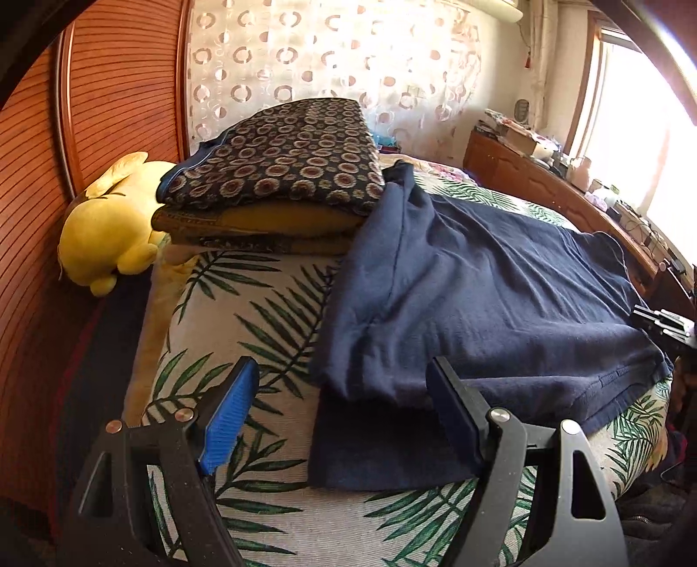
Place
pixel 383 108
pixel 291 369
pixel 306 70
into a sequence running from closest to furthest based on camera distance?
pixel 291 369
pixel 306 70
pixel 383 108

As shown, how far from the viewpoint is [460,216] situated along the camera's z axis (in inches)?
11.10

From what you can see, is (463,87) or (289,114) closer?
(289,114)

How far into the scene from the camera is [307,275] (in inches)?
7.90

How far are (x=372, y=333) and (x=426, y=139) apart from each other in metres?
2.247

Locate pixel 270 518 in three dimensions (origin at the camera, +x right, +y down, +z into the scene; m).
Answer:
(-0.031, 0.098, 0.084)

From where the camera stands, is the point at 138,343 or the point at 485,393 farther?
the point at 138,343

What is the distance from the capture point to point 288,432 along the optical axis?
0.386 feet

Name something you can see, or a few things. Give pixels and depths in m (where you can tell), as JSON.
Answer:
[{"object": "palm-leaf bedcover", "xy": [244, 305], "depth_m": 0.173}, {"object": "navy blue garment", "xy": [479, 300], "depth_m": 0.178}, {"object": "slatted wooden wall", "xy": [109, 109]}, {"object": "yellow plush toy", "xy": [109, 227]}]

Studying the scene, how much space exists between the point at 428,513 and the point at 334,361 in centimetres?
8.9

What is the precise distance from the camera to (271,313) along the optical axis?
17.2 cm

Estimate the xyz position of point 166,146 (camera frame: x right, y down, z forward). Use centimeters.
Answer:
(-71.2, -59.7, 79.2)

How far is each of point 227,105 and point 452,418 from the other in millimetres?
2201

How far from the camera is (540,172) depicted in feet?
4.068

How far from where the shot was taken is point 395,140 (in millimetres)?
1854

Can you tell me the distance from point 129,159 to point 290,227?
1.968ft

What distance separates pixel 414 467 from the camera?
0.106 metres

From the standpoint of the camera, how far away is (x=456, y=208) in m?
0.291
